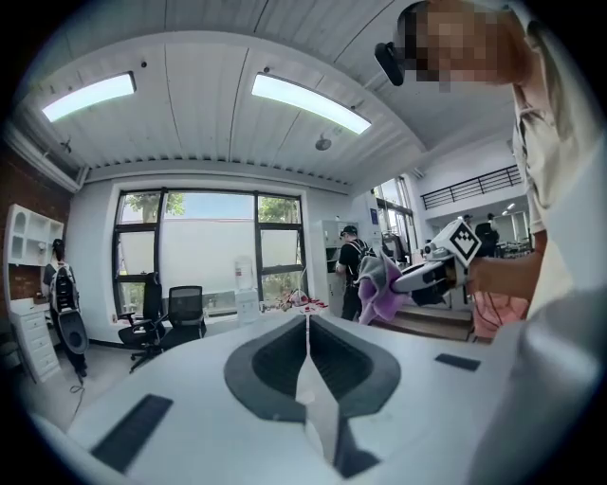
> Estimate depth: point <260, 306>. Give it in centimetres. A rough figure will do.
224 cm.
> Is point <192, 270> nearer to the camera than point <295, 205>, or the other way round?
Point <192, 270>.
> Okay, how far behind point <231, 126> does point <258, 200> sit, in centimetres? A rough figure will do.
127 cm.
> Depth to point <277, 269>, please. Give it in centimetres. A rough figure will do.
263 cm.
> What's the length of the vector from point <295, 205> to point <241, 276>, in centimetres? A rough figure will do.
187 cm.
> distance camera point <241, 276>
Give it in centimetres. A rough figure will do.
184 cm.
> Please estimate how far point <260, 306> lies from point <277, 269>. Give it in centimetres. A rough figure will do.
74 cm.
